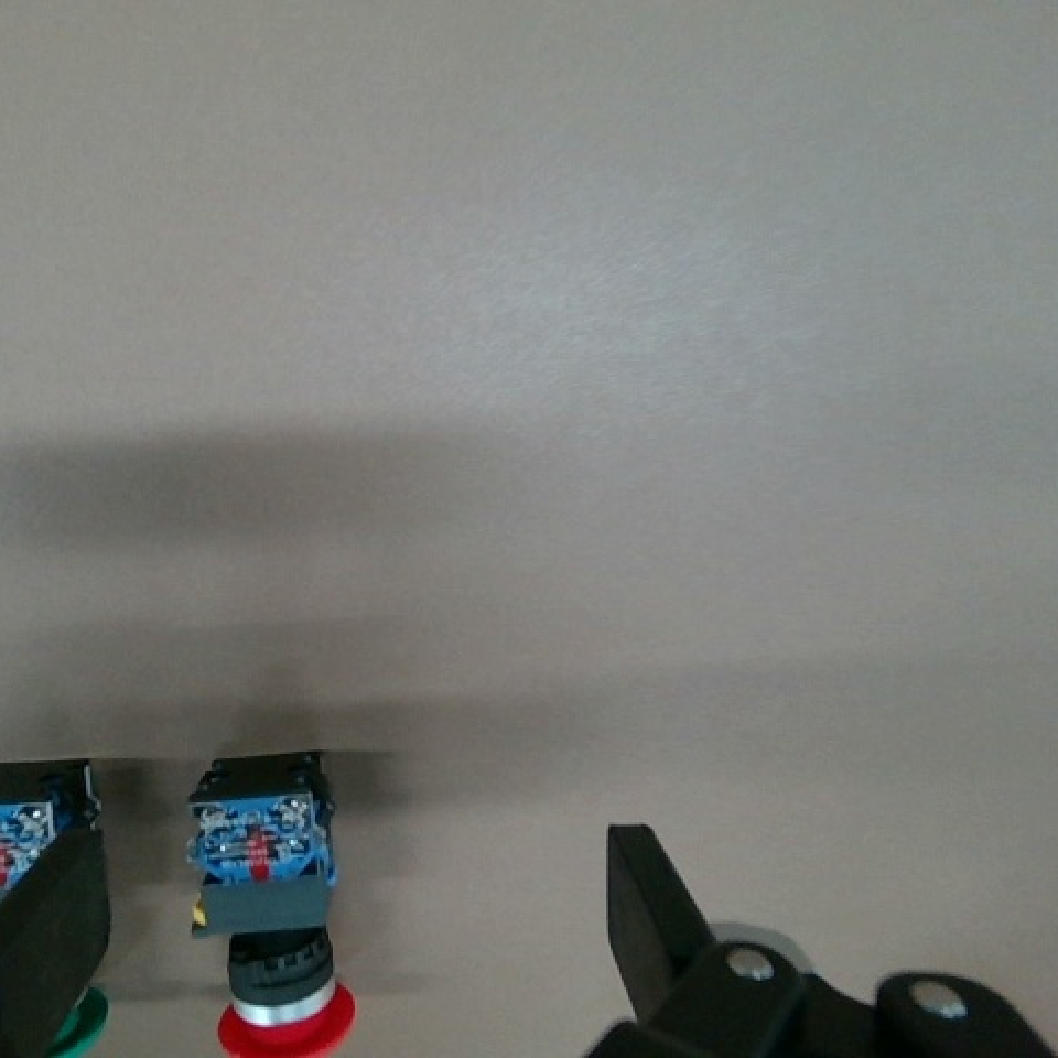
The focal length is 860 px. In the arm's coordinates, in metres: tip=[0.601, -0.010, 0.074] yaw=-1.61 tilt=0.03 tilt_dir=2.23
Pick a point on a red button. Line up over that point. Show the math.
Red button: pixel (270, 882)
Spot straight below the gripper: (380, 696)
Offset right in the image ≈ -0.029 m
Offset up in the image ≈ -0.043 m
Image right, in the arm's axes = (cos(yaw), sin(yaw)) = (cos(-1.61), sin(-1.61)) = (-0.039, -0.999)
Image up, in the arm's axes = (-sin(yaw), cos(yaw)) = (0.999, -0.039)
Move = offset right * image right + offset up * image up = -0.029 * (-0.039, -0.999) + (-0.043) * (0.999, -0.039) = (-0.042, 0.031) m
Target = tip + move = (0.601, -0.010) + (-0.042, 0.031) = (0.559, 0.021) m
Distance to move = sqrt((-0.042)^2 + 0.031^2) = 0.052 m
Lined up before the move (within 0.02 m)? 0.052 >= 0.02, so no
